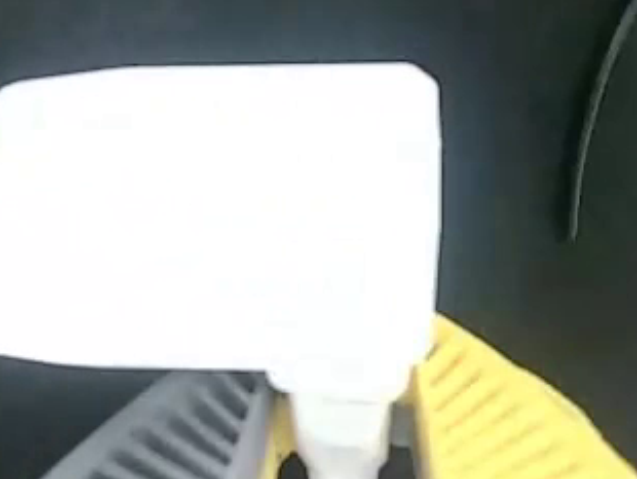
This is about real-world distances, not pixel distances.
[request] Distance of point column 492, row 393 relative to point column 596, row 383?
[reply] approx 165 mm
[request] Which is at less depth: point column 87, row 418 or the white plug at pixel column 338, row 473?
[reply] the white plug at pixel column 338, row 473
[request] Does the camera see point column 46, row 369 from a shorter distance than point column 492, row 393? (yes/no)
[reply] No.
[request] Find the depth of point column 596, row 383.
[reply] Depth: 265 mm.
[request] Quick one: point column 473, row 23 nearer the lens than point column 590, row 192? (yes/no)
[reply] Yes.
